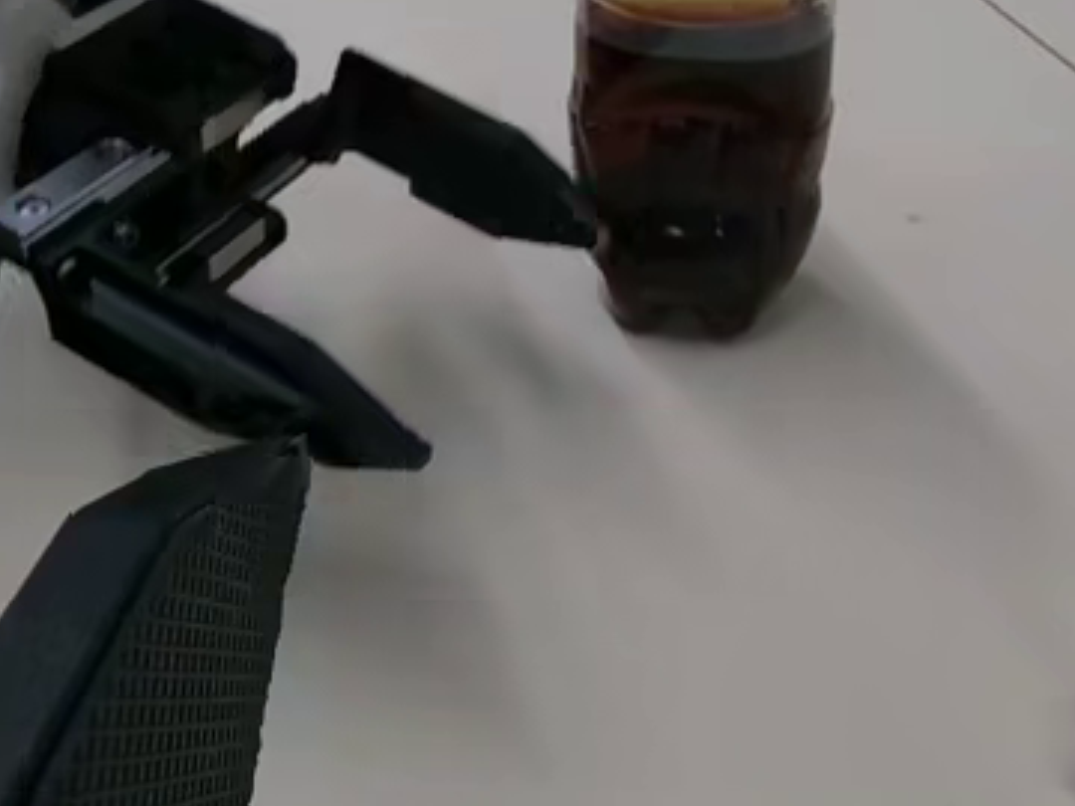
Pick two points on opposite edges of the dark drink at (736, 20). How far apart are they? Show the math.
Real size ≈ 6.5 cm
Opposite edges: (575, 14), (835, 25)
Size in the image = sqrt((835 - 575)^2 + (25 - 14)^2) = 260 px
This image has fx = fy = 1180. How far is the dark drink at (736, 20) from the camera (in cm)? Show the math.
Depth = focal length * real size / size in the image = 1180 * 6.5 / 260 = 29.5 cm
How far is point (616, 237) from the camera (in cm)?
31.5
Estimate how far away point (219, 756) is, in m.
0.08
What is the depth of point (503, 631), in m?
0.25
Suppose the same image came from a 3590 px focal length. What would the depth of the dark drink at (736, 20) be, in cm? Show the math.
Depth = focal length * real size / size in the image = 3590 * 6.5 / 260 = 89.8 cm
